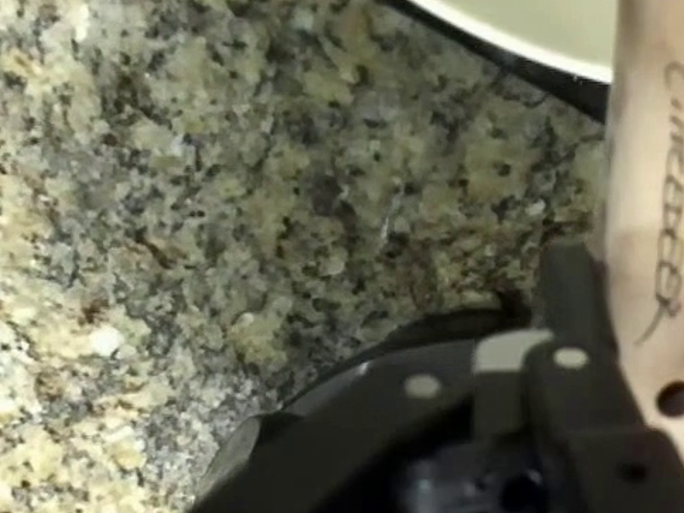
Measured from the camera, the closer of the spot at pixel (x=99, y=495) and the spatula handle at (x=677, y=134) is the spatula handle at (x=677, y=134).
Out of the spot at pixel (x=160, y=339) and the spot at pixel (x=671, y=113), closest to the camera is the spot at pixel (x=671, y=113).
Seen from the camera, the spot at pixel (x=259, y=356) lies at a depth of 44 cm.
